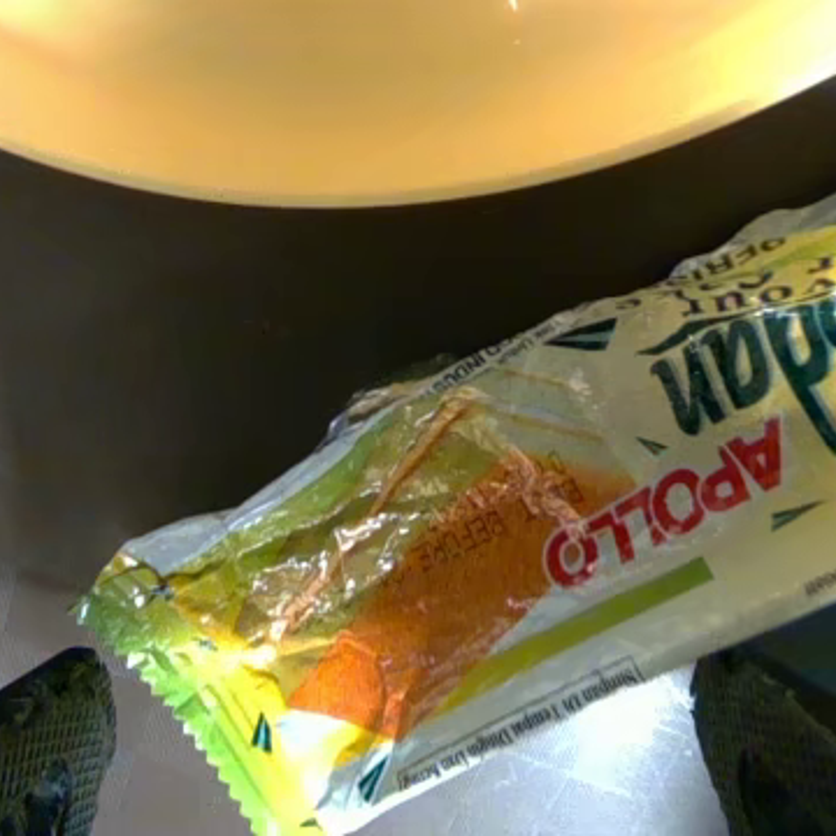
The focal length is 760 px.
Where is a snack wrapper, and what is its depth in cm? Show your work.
Pixel: (776, 426)
Edge pixels: (595, 302), (751, 634)
Span in pixels = sqrt((751 - 595)**2 + (634 - 302)**2) = 367 px
Actual span ~ 3.9 cm
Distance from the camera = focal length * actual span / span in pixels = 760 * 3.9 / 367 = 8.1 cm
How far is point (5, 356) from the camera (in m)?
0.103
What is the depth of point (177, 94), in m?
0.083
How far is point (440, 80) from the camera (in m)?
0.082
